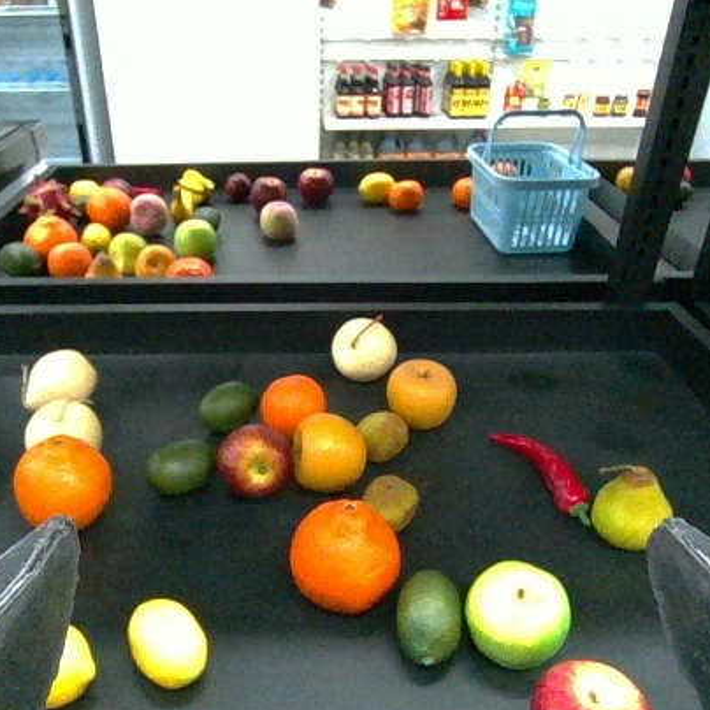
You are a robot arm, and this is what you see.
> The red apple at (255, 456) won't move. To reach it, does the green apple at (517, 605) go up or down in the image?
Up
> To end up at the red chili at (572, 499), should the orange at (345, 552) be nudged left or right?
Right
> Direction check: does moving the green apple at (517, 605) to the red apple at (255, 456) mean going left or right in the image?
Left
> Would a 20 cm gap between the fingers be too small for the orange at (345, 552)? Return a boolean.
False
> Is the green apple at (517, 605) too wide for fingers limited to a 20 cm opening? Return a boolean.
False
